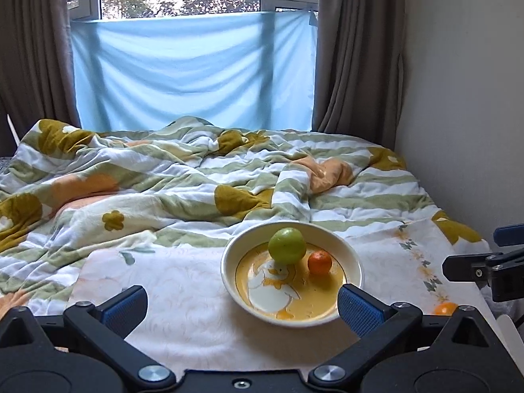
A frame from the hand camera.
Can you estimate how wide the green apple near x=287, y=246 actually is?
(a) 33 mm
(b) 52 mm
(b)
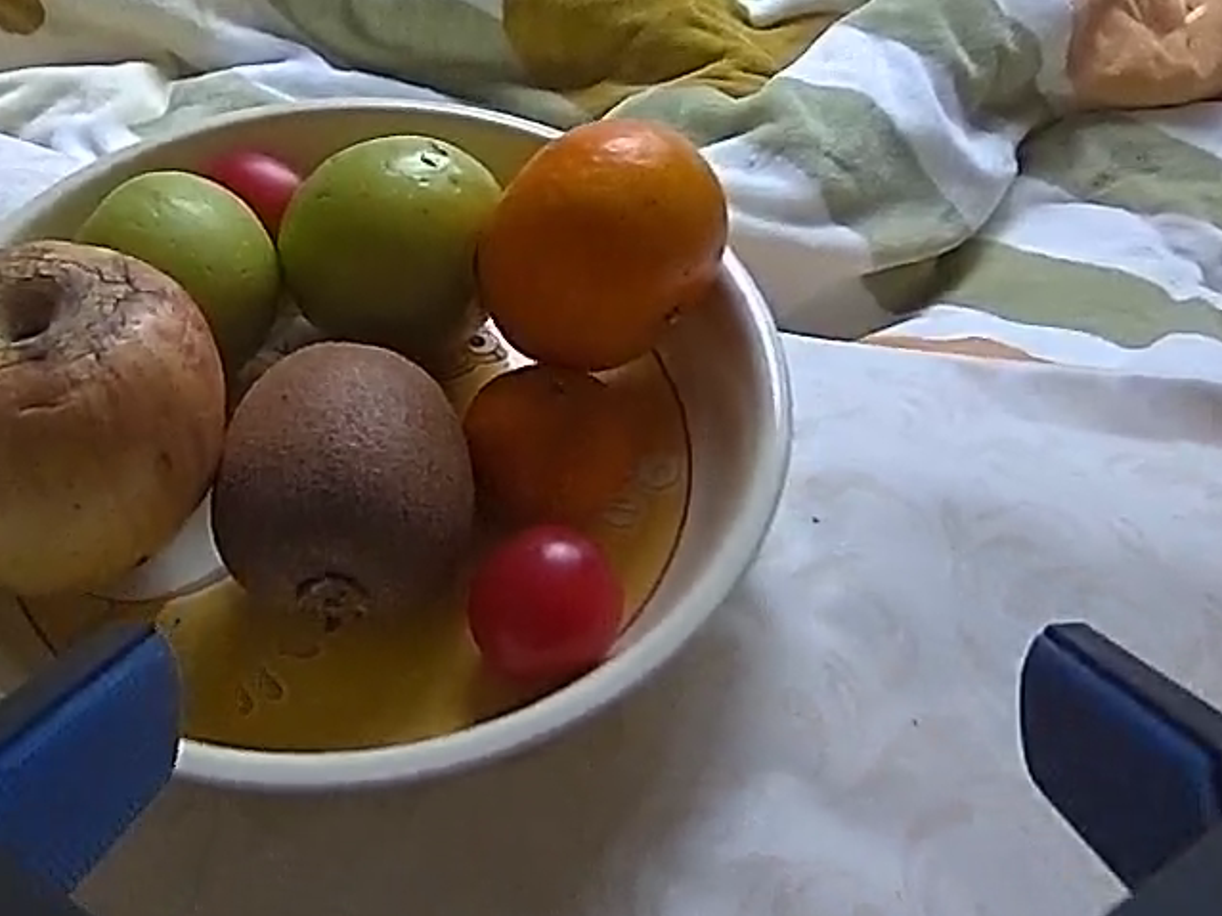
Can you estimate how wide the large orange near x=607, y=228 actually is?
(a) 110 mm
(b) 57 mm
(b)
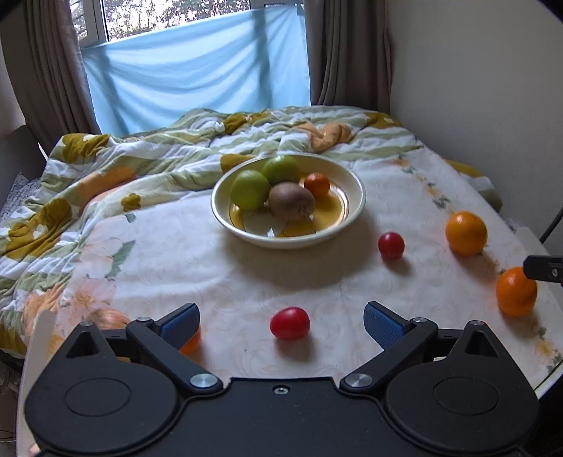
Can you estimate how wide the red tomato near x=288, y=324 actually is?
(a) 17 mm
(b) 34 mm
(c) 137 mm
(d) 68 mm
(b)
